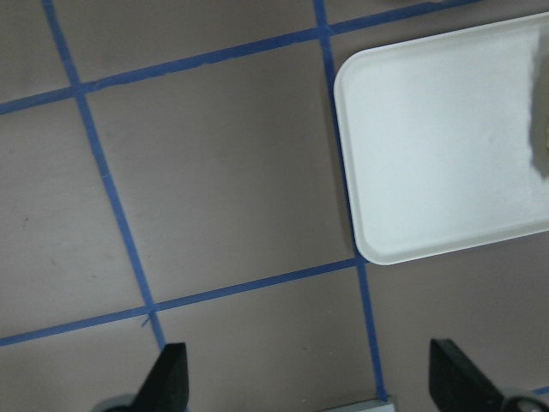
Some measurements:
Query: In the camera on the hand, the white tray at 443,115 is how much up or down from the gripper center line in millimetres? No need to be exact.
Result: up 122 millimetres
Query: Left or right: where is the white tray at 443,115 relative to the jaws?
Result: right
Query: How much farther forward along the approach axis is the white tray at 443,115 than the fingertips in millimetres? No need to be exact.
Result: about 259 millimetres
